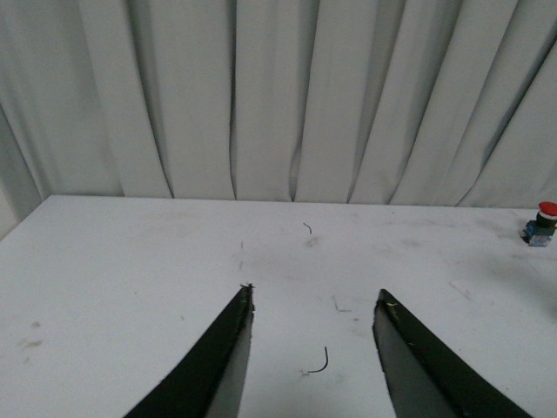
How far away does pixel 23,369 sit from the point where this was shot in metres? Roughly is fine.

approximately 0.38 meters

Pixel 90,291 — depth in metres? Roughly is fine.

approximately 0.49 meters

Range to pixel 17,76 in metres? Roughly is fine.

approximately 0.52 meters

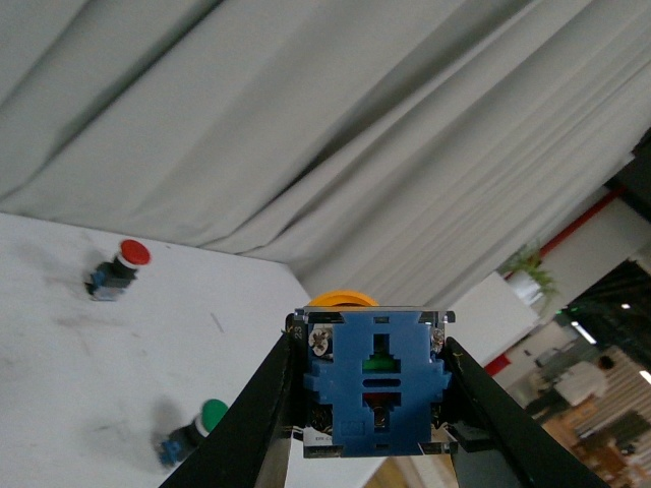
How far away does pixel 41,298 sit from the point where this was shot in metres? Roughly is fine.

approximately 0.42 meters

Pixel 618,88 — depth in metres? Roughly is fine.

approximately 1.17 meters

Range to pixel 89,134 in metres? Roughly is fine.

approximately 0.41 meters

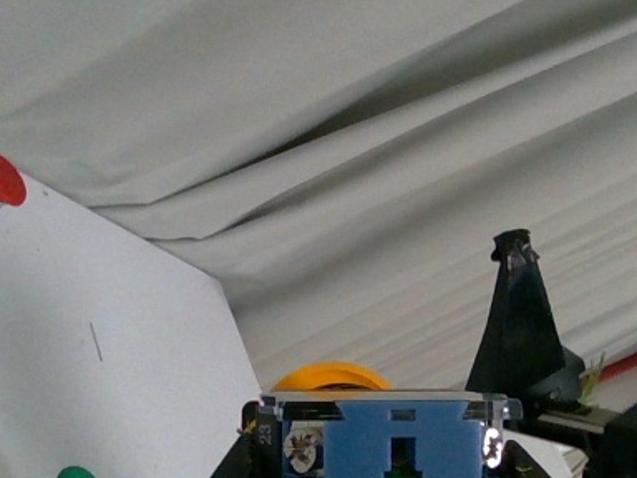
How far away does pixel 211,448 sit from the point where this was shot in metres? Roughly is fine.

approximately 0.69 meters

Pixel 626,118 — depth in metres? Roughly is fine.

approximately 0.88 meters

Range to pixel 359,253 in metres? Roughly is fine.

approximately 0.98 meters

